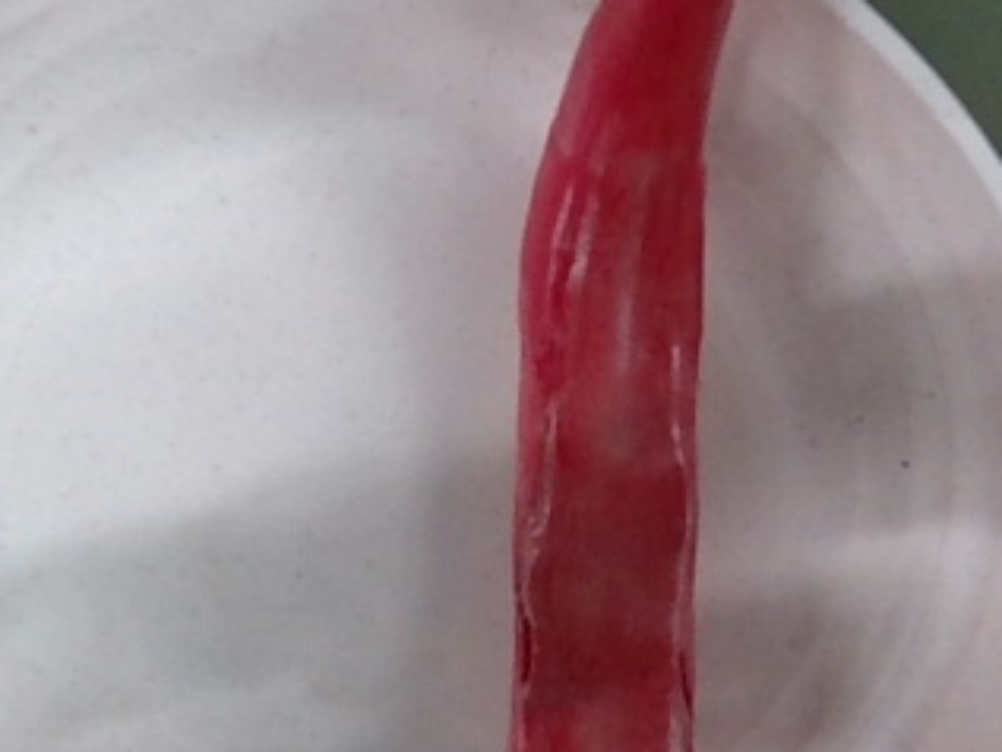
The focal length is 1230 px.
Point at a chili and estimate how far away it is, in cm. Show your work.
Pixel: (621, 412)
Edges: (518, 382), (695, 393)
Apparent size = √((695 − 518)² + (393 − 382)²) = 177 px
Real size ≈ 2.2 cm
Depth = focal length × real size ÷ apparent size = 1230 × 2.2 ÷ 177 = 15.3 cm
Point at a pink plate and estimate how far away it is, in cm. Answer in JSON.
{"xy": [36, 412], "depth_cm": 17.9}
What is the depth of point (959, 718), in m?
0.185
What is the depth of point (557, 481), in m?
0.157
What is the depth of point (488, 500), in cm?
18.8
